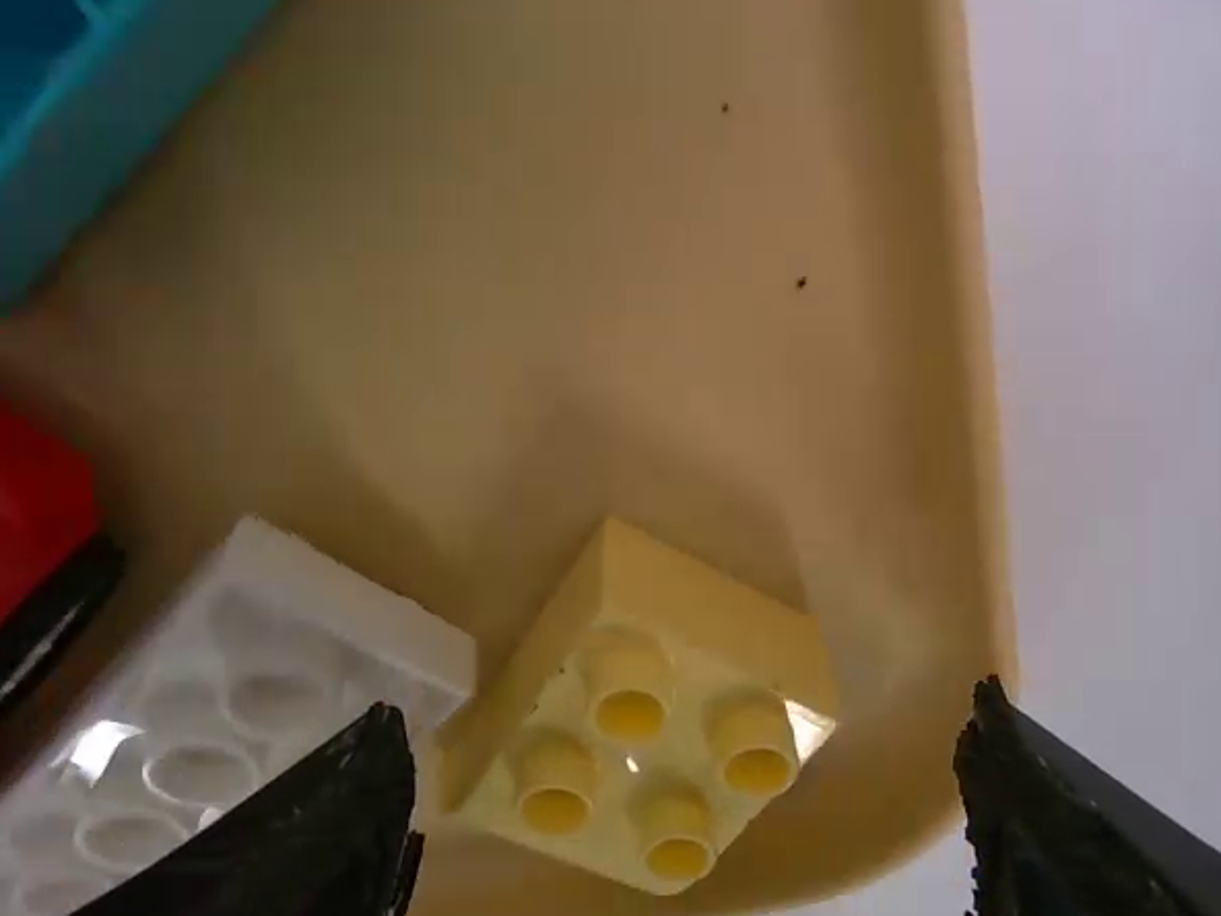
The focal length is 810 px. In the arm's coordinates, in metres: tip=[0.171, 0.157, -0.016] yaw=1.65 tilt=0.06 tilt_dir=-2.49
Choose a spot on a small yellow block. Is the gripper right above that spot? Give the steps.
Small yellow block: pixel (687, 716)
Going straight down, the gripper lands at: (675, 749)
Offset right in the image ≈ 0.001 m
Offset up in the image ≈ 0.005 m
Image right, in the arm's axes = (cos(yaw), sin(yaw)) = (cos(1.65), sin(1.65)) = (-0.079, 0.997)
Image up, in the arm's axes = (-sin(yaw), cos(yaw)) = (-0.997, -0.079)
Move = offset right × image right + offset up × image up = 0.001 × (-0.079, 0.997) + 0.005 × (-0.997, -0.079) = (-0.005, 0.001) m
Goal = tip + move = (0.171, 0.157) + (-0.005, 0.001) = (0.166, 0.158) m
Distance to move = √((-0.005)² + 0.001²) = 0.005 m
Lined up (within 0.02 m)? 0.005 < 0.02, so yes
